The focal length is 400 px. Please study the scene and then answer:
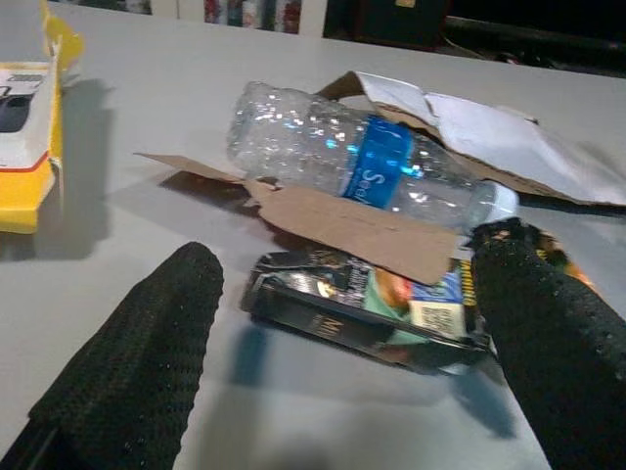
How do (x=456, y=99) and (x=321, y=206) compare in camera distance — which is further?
(x=456, y=99)

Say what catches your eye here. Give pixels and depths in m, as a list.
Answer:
- dark crumpled packet (371, 304): 0.147 m

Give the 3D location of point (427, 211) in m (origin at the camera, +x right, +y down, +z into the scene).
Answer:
(0.059, -0.012, 0.207)

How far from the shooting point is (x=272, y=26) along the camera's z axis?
3.280 ft

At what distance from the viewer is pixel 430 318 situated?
145 mm

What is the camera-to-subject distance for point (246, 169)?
0.706ft

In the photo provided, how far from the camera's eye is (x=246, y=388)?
13.5 centimetres

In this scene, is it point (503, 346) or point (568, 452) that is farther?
point (503, 346)

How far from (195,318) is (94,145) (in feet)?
0.652

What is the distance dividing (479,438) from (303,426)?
6.0 centimetres

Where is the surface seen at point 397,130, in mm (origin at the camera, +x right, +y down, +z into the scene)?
(43, -55, 209)

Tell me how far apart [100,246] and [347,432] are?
128 mm

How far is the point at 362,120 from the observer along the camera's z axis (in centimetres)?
20.6

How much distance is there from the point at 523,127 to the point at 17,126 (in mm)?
343

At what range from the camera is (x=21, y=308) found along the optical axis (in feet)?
0.471

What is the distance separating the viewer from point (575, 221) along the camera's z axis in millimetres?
262

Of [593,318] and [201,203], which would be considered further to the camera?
[201,203]

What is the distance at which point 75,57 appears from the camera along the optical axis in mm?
289
